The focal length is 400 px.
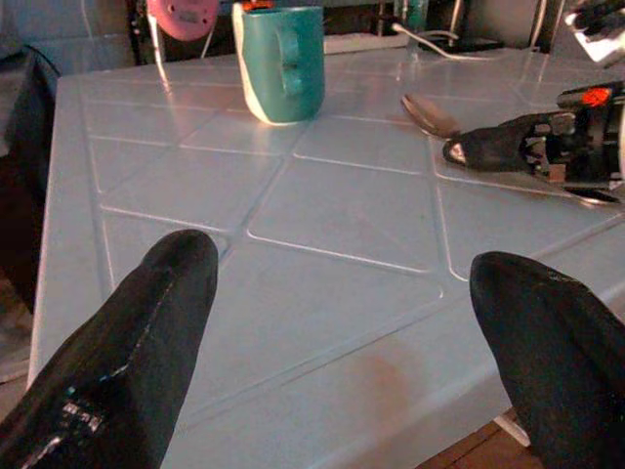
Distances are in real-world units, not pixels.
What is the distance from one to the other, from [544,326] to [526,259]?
0.022 metres

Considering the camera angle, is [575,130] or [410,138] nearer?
[575,130]

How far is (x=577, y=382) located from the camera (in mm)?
64

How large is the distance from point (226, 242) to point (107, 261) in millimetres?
61

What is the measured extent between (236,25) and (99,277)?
25.0cm

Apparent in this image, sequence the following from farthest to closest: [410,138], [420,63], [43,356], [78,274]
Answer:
[420,63] → [410,138] → [78,274] → [43,356]

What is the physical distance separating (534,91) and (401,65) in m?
0.213

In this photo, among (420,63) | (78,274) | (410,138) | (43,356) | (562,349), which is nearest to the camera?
(562,349)

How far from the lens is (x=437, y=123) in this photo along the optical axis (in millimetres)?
334

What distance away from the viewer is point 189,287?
82mm

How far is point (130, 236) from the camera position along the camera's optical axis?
0.733 feet

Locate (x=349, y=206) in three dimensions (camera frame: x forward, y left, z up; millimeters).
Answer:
(243, -22, 17)

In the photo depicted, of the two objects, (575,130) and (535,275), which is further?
(575,130)

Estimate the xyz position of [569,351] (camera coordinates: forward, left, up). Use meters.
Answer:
(0.066, -0.043, -0.019)

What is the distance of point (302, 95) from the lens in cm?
35.4

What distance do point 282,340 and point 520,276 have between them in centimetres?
10.0

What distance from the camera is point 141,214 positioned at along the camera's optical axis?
9.62 inches

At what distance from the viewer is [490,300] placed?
0.091 metres

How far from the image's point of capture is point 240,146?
0.335m

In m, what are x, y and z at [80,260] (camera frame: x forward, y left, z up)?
(0.206, 0.121, -0.014)

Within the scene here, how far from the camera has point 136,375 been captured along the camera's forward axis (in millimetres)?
61

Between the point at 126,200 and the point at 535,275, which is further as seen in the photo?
the point at 126,200

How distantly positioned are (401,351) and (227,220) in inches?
5.11
